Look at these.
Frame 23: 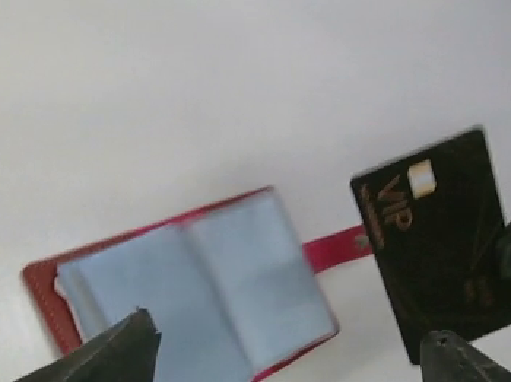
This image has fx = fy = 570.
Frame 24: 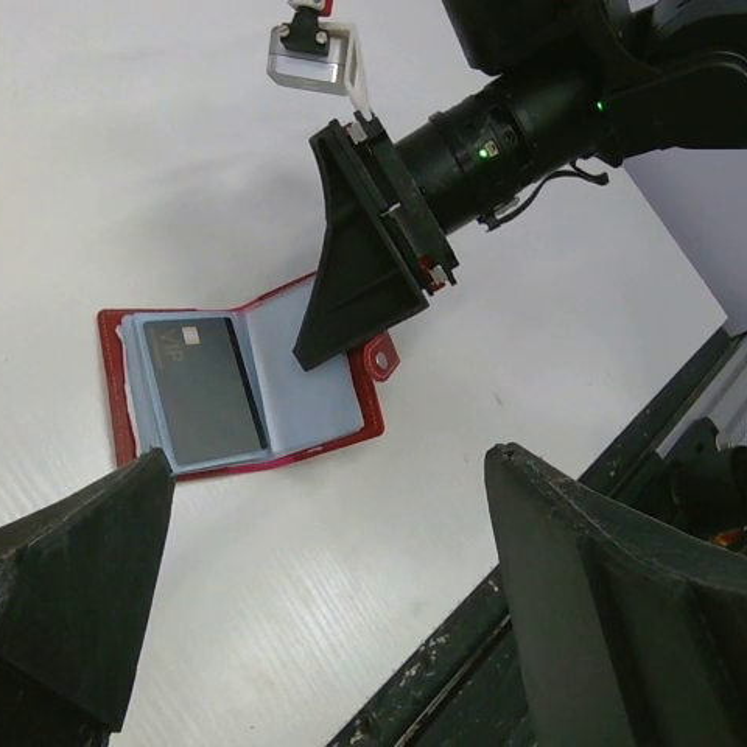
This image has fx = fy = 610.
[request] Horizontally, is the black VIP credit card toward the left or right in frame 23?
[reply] right
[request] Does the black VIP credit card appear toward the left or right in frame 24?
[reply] left
